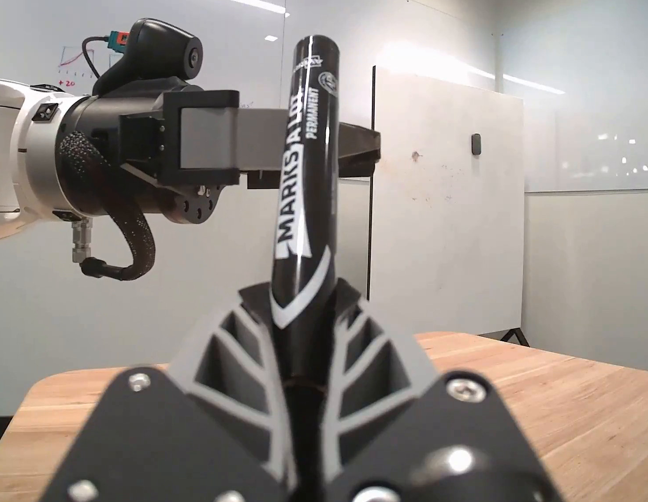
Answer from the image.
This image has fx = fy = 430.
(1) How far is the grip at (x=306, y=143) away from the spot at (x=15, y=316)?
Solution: Roughly 6.5 ft
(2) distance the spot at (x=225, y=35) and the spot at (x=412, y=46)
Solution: Roughly 4.1 ft
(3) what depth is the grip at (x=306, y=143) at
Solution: Roughly 0.4 ft
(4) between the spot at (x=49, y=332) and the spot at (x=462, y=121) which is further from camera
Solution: The spot at (x=462, y=121)
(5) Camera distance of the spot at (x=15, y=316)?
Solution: Roughly 5.3 ft
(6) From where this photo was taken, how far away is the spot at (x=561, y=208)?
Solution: Roughly 8.8 ft
